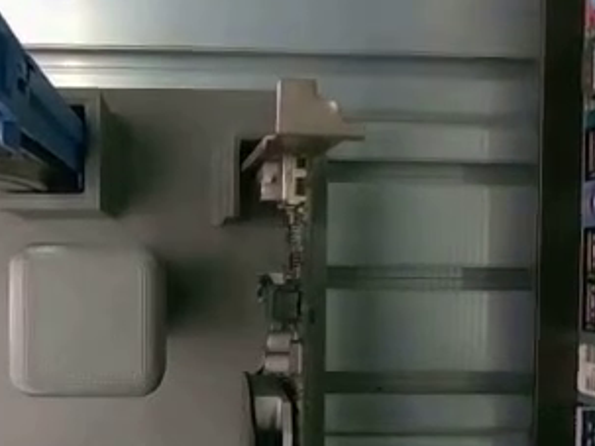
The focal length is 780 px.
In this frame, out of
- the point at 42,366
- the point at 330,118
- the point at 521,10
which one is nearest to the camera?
the point at 42,366

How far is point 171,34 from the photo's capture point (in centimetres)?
29.1

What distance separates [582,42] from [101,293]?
21.6 cm

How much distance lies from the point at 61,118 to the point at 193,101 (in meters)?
0.085

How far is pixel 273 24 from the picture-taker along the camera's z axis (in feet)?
0.968

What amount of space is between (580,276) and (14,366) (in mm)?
212

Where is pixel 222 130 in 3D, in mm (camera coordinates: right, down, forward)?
(-28, -33, 286)

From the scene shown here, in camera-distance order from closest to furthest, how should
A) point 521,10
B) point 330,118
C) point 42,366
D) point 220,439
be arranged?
point 42,366 → point 330,118 → point 220,439 → point 521,10

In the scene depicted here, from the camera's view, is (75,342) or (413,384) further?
(413,384)

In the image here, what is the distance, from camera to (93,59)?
287mm

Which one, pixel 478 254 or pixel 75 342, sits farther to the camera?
pixel 478 254

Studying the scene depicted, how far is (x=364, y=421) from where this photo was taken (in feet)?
0.955

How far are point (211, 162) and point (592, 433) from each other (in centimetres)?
16.9

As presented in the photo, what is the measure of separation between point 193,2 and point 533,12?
0.127m

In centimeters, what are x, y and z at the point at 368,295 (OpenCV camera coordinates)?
(2.6, 2.8, 29.4)

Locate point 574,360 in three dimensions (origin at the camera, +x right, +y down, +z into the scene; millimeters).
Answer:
(99, 50, 285)

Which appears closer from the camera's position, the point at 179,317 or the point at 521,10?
the point at 179,317

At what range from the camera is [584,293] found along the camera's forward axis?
11.15 inches

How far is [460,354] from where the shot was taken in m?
0.296

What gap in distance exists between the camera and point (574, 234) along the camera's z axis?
28.7cm

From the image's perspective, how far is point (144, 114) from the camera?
28.2 centimetres

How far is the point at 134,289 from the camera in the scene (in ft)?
0.465

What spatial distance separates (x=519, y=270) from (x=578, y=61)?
77 mm
